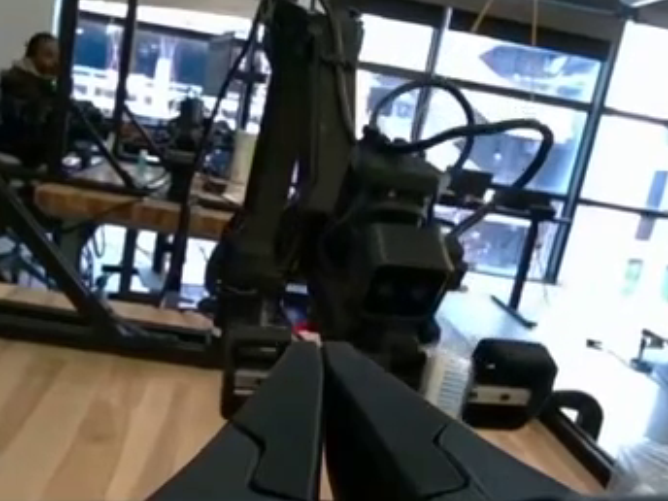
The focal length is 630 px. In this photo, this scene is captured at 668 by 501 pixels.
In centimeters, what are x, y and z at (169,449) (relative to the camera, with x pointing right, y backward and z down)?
(-14.0, -52.0, 16.9)

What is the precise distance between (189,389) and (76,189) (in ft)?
4.028

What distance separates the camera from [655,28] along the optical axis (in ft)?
15.661

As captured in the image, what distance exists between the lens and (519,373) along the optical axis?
376 mm

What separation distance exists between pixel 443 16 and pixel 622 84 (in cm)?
142.0

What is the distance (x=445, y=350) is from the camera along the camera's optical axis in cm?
37.2

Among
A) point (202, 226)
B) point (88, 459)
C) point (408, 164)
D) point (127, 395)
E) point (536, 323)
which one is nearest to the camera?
point (408, 164)

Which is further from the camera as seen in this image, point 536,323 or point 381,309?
point 536,323

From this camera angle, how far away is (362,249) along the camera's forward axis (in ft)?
1.258

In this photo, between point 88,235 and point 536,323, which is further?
point 536,323

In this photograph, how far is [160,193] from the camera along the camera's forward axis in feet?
5.715

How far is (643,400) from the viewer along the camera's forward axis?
3309 millimetres

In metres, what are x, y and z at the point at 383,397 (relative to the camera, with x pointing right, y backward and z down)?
(0.006, -0.082, 0.019)

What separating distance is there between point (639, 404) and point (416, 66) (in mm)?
2696

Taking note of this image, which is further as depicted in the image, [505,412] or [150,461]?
[150,461]

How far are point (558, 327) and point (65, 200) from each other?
347.4 centimetres

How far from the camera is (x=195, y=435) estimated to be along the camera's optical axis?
1.808 ft

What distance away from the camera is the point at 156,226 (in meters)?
1.643

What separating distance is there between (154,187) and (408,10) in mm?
3345

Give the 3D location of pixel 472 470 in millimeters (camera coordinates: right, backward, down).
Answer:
(14, -64, 22)

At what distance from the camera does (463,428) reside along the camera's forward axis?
2.86 inches

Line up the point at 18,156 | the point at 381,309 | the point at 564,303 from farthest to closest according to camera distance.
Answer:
the point at 564,303 → the point at 18,156 → the point at 381,309

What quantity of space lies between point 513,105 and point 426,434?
5.017 metres
